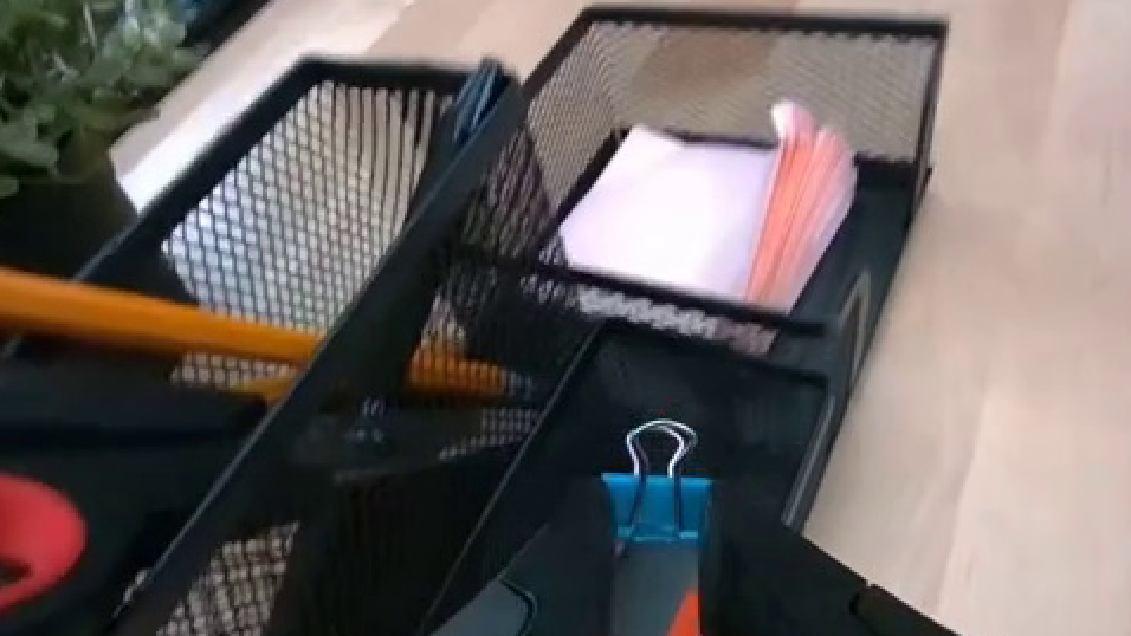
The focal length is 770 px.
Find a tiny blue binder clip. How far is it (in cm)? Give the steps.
Pixel: (661, 504)
Endpoints: (604, 481), (711, 481)
Size in pixels = 711 − 604 = 107 px
Physical size ≈ 1.5 cm
Distance = focal length × physical size / size in pixels = 770 × 1.5 / 107 = 10.8 cm
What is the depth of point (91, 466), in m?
0.091
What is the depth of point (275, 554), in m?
0.106
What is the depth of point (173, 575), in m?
0.085
